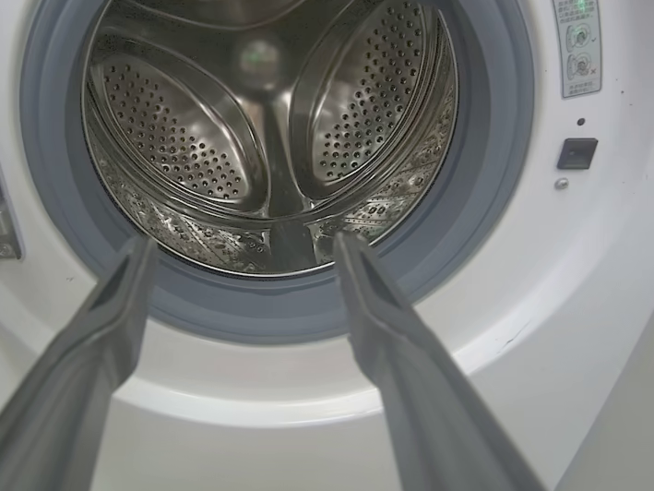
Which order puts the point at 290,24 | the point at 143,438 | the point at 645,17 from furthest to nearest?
1. the point at 290,24
2. the point at 143,438
3. the point at 645,17

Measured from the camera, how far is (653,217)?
1.148 ft

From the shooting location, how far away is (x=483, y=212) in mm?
352

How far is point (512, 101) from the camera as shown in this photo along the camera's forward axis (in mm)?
307

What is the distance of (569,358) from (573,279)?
0.084m

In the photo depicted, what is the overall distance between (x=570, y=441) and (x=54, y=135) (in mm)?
533

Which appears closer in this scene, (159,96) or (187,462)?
(187,462)

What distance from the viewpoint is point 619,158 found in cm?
33.7

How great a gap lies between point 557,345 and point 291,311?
22.0cm

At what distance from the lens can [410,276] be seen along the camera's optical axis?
0.373 meters

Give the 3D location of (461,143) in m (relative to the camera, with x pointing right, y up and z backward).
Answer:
(0.100, 0.078, -0.361)

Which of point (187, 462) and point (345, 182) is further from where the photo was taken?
point (345, 182)

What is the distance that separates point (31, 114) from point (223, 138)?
424 mm

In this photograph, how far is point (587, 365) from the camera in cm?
42.8

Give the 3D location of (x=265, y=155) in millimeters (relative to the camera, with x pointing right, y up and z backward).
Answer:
(-97, 140, -701)

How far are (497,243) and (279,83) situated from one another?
1.350 feet

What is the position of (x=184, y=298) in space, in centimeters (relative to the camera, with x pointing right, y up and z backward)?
(-11.7, -4.4, -36.4)

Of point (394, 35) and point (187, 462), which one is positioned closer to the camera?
point (187, 462)

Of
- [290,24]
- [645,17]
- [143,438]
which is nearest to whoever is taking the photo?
[645,17]

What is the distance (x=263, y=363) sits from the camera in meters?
0.406

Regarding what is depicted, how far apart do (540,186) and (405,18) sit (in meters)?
0.396

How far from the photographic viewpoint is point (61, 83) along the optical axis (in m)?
0.259

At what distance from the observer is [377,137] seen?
717 millimetres
